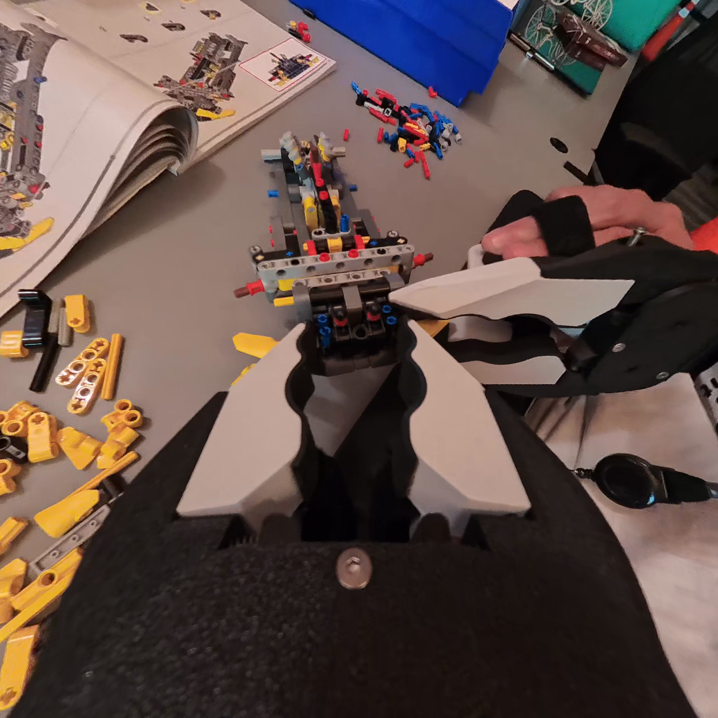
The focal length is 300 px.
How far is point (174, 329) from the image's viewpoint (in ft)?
0.633

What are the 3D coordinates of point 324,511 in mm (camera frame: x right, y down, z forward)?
(-19, 81, 161)

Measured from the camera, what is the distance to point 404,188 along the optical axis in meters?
0.319

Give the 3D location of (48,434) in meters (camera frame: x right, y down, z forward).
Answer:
(-0.152, 0.037, 0.148)

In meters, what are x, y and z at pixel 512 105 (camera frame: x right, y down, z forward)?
(0.248, -0.410, 0.487)

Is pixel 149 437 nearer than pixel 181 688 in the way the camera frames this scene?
No

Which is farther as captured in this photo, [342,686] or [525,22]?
[525,22]

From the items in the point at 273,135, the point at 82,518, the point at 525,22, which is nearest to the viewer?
the point at 82,518

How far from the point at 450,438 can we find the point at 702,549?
0.587 feet

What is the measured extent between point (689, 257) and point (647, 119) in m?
1.243

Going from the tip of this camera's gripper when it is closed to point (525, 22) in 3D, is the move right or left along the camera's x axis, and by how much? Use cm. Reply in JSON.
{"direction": "right", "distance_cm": 36.4}

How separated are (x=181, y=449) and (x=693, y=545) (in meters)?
0.238

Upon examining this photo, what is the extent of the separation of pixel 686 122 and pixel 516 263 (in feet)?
3.995

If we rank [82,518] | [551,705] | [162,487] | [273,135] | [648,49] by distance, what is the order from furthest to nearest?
[648,49] → [273,135] → [82,518] → [162,487] → [551,705]

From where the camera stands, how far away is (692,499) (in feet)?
0.539

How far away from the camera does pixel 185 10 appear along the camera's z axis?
1.039 feet

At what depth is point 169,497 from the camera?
0.210 ft

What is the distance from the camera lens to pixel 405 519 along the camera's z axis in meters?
0.171

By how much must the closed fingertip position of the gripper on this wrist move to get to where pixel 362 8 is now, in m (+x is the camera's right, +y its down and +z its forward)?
(0.005, -0.420, 0.221)

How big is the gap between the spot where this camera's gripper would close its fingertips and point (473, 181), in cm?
32.5

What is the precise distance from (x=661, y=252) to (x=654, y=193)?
1085 mm

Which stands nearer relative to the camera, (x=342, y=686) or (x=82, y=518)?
(x=342, y=686)

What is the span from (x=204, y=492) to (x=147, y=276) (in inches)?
7.55

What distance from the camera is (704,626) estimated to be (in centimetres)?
13.2

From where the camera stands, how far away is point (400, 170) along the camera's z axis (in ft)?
1.083

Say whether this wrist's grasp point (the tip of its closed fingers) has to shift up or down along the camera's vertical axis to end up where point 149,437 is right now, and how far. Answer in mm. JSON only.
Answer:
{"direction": "down", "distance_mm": 58}

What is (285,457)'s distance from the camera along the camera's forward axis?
7.2cm
